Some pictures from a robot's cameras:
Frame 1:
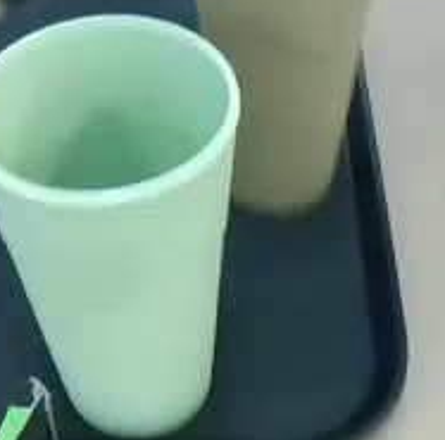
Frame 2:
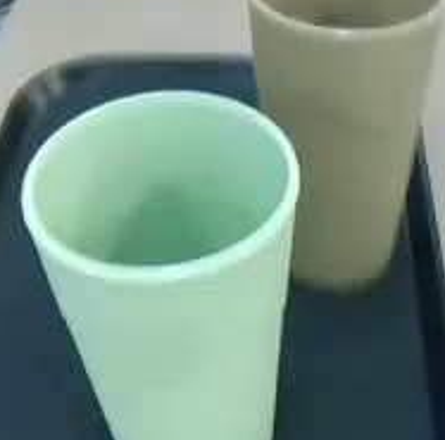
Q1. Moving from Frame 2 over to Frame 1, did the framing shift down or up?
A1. Down

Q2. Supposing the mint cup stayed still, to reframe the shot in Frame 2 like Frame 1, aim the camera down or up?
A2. Down

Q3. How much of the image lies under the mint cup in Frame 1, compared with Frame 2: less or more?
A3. More

